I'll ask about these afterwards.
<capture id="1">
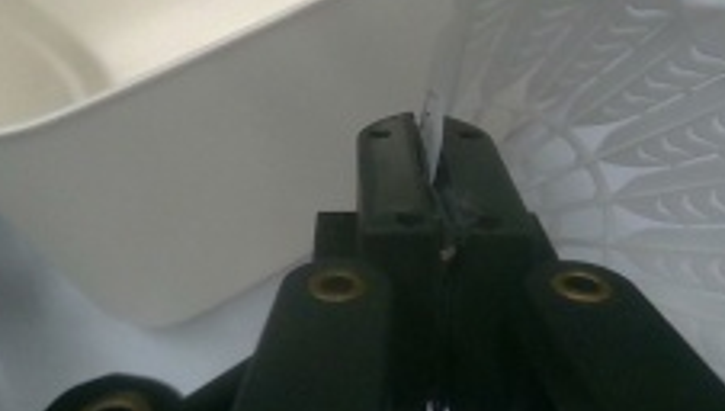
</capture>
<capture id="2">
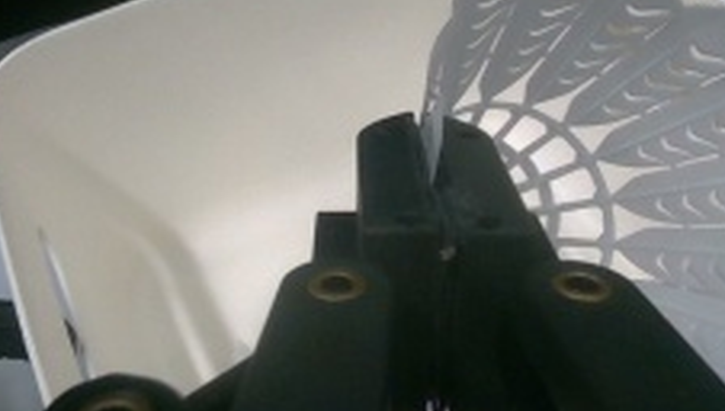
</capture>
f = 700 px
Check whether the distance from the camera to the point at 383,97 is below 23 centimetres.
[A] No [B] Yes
A

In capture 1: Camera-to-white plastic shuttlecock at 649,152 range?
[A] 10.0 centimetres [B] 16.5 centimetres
B

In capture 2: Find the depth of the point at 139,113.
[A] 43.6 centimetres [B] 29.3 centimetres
B

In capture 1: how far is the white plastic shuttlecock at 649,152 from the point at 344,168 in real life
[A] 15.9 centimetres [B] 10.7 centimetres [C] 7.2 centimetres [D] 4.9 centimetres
B

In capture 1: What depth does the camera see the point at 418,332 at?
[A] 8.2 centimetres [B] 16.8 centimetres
A

